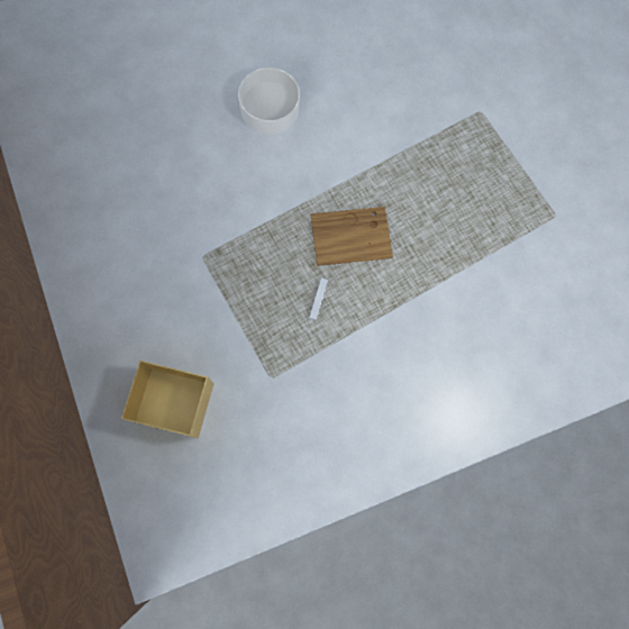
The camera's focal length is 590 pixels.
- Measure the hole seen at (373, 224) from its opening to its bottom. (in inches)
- 0.3 inches
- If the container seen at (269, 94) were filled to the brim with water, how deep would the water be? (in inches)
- 1.5 inches
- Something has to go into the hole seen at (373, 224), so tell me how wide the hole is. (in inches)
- 0.6 inches
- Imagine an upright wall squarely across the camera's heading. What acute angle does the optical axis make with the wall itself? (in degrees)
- 15°
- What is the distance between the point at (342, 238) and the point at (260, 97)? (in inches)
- 13.0 inches
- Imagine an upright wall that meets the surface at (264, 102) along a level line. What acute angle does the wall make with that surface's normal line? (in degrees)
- 0°
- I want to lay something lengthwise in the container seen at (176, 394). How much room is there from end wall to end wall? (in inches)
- 4.2 inches
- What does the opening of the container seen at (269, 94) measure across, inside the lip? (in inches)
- 4.3 inches
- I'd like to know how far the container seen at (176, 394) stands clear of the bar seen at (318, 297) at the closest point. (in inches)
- 7.9 inches
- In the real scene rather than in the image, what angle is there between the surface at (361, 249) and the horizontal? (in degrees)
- 0°
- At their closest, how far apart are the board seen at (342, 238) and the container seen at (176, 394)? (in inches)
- 11.0 inches
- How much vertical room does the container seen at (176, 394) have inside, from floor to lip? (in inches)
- 3.0 inches
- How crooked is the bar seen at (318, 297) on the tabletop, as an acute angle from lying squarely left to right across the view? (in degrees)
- 74°
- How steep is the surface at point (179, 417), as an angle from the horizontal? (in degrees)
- 0°
